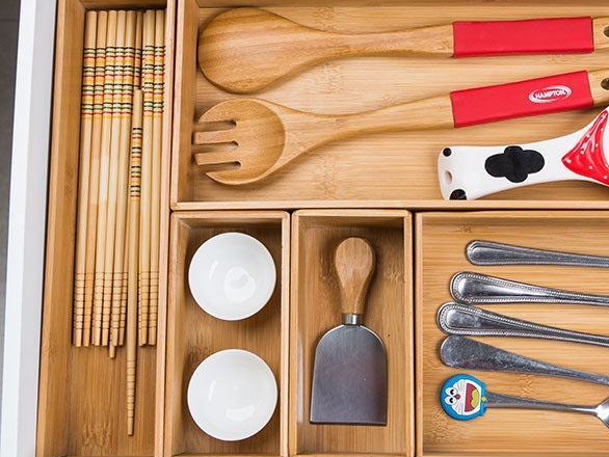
Looking at this picture, how long is the bamboo chopstick at [134, 253]? In cm, please. Roughly is fine. Say it as you would aloud.
twenty-two centimetres
Check the length of the bundle of chopsticks at [120, 185]. In cm, please. Roughly is fine. Say it as you would aloud.
twenty-seven centimetres
What would you say the width of the bundle of chopsticks at [120, 185] is? In cm, please. Roughly is fine. Say it as you would aloud.
five centimetres
